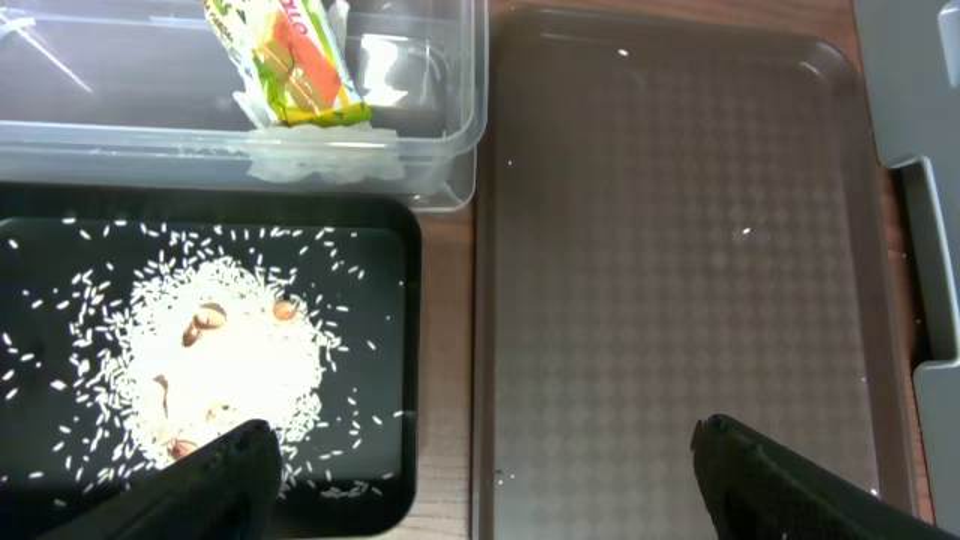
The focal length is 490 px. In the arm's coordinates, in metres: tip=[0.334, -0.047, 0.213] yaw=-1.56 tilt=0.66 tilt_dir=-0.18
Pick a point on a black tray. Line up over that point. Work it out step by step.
Black tray: pixel (54, 254)
Going straight down, the gripper lands at: (430, 388)
Error right in the image: about -0.229 m
Error up in the image: about 0.077 m
Image right, in the arm's axes = (cos(yaw), sin(yaw)) = (cos(-1.56), sin(-1.56)) = (0.011, -1.000)
Image up, in the arm's axes = (-sin(yaw), cos(yaw)) = (1.000, 0.011)
Move = error right * image right + error up * image up = -0.229 * (0.011, -1.000) + 0.077 * (1.000, 0.011) = (0.074, 0.230) m
New position = tip + move = (0.334, -0.047) + (0.074, 0.230) = (0.408, 0.183) m
Length of the move = sqrt(0.074^2 + 0.230^2) = 0.242 m
Lined up to begin with (within 0.02 m)? 0.242 >= 0.02, so no
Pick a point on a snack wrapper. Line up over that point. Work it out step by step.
Snack wrapper: pixel (275, 32)
Going straight down, the gripper lands at: (430, 388)
Error right in the image: about -0.089 m
Error up in the image: about 0.183 m
Image right, in the arm's axes = (cos(yaw), sin(yaw)) = (cos(-1.56), sin(-1.56)) = (0.011, -1.000)
Image up, in the arm's axes = (-sin(yaw), cos(yaw)) = (1.000, 0.011)
Move = error right * image right + error up * image up = -0.089 * (0.011, -1.000) + 0.183 * (1.000, 0.011) = (0.182, 0.091) m
New position = tip + move = (0.334, -0.047) + (0.182, 0.091) = (0.516, 0.044) m
Length of the move = sqrt(0.182^2 + 0.091^2) = 0.203 m
Lined up to begin with (within 0.02 m)? 0.203 >= 0.02, so no
